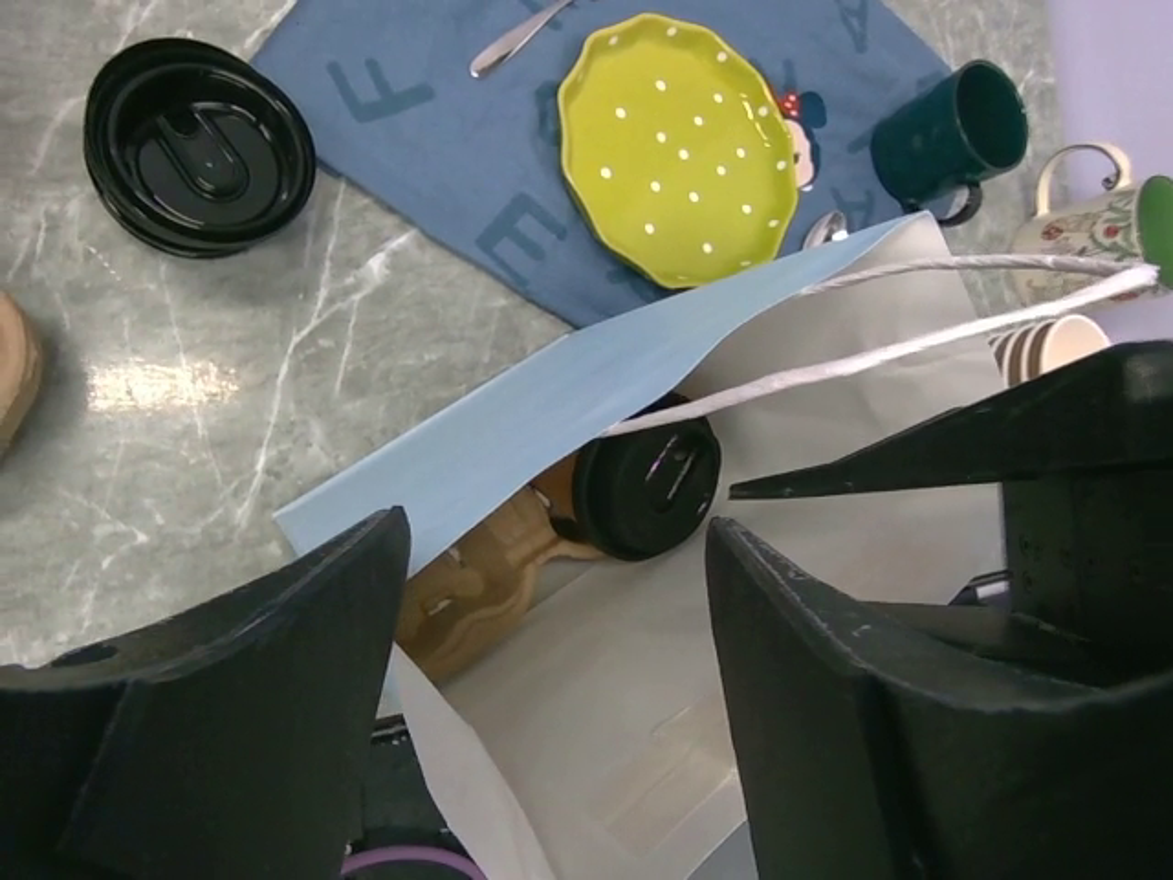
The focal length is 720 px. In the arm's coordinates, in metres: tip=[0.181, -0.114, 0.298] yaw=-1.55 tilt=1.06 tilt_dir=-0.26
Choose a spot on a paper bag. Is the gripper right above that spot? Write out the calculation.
Paper bag: at (596, 710)
Spot straight below the gripper: (347, 525)
Error right in the image ≈ 0.068 m
Error up in the image ≈ -0.067 m
Image right, in the arm's axes = (cos(yaw), sin(yaw)) = (cos(-1.55), sin(-1.55)) = (0.021, -1.000)
Image up, in the arm's axes = (-sin(yaw), cos(yaw)) = (1.000, 0.021)
Move = error right * image right + error up * image up = 0.068 * (0.021, -1.000) + (-0.067) * (1.000, 0.021) = (-0.066, -0.069) m
New position = tip + move = (0.181, -0.114) + (-0.066, -0.069) = (0.115, -0.183) m
Distance to move = sqrt((-0.066)^2 + (-0.069)^2) = 0.095 m
Lined up (within 0.02 m)? 0.095 >= 0.02, so no
